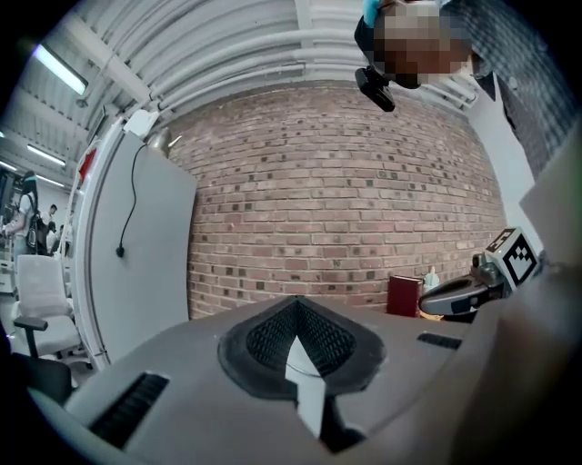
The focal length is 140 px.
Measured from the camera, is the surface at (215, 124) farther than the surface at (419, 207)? yep
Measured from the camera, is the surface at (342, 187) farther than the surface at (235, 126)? nope
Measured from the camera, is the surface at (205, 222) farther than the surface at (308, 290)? yep
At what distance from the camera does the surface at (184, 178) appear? The range from the camera to the surface at (184, 178) is 59.2 cm.
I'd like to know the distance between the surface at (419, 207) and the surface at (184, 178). The distance separating the surface at (419, 207) and the surface at (184, 178) is roughly 128.7 cm.
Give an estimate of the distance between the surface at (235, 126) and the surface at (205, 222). The straight-line distance between the surface at (235, 126) and the surface at (205, 222) is 73.9 cm.
